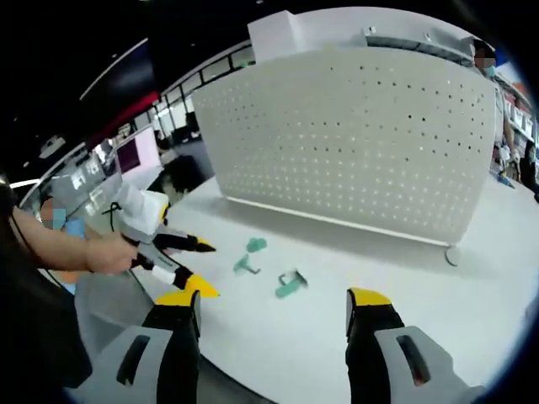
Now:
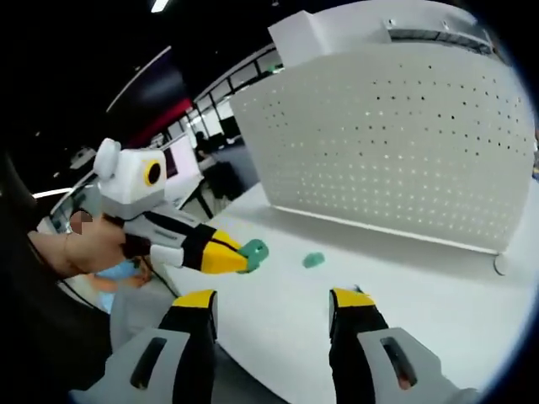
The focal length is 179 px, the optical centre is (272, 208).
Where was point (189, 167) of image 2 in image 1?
[151, 158]
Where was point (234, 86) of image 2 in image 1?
[205, 79]
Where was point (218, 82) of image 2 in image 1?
[190, 74]
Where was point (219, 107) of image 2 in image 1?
[188, 100]
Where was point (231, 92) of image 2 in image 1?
[201, 85]
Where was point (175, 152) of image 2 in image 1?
[139, 143]
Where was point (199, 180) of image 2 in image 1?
[159, 171]
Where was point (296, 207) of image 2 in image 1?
[250, 199]
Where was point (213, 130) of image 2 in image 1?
[179, 123]
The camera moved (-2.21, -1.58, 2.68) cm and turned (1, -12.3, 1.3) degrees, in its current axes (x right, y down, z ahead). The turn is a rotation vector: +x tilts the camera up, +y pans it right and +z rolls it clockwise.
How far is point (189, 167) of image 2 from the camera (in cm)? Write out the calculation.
Same point in image 1: (151, 158)
Lens distortion: too large to triangulate
Estimated depth ≈ 80.3 cm
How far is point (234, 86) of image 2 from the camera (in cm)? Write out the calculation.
Same point in image 1: (205, 79)
Lens distortion: too large to triangulate
Estimated depth ≈ 375.3 cm
